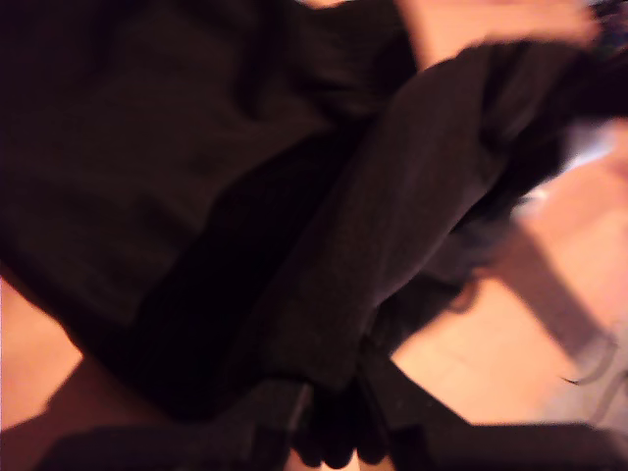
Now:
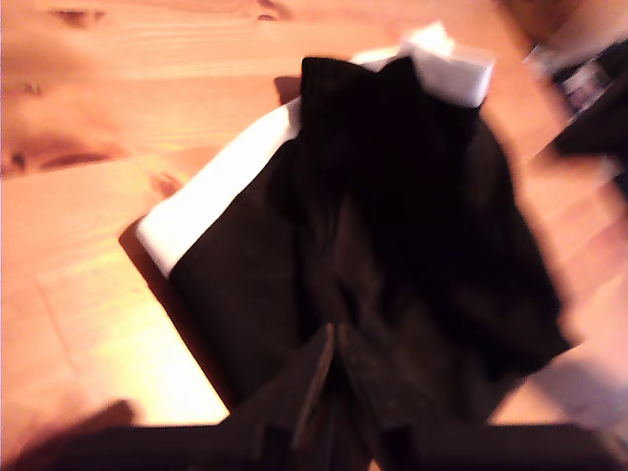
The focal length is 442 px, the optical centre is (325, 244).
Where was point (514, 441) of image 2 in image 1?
on the gripper
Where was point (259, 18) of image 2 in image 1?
out of view
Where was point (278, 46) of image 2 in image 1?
out of view
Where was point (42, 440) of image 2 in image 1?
out of view
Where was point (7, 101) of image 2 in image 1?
out of view
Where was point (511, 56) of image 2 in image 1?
out of view
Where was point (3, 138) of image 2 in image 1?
out of view
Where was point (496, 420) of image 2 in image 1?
[450, 325]
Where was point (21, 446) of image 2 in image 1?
out of view
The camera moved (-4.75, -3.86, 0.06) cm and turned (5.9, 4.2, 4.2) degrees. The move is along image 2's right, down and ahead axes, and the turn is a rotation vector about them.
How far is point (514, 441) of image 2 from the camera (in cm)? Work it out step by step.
Match in image 1: it moves with the camera, so can't triangulate
Depth: about 5.4 cm
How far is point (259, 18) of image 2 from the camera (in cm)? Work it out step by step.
Match in image 1: out of view, so can't triangulate
Depth: about 33.9 cm
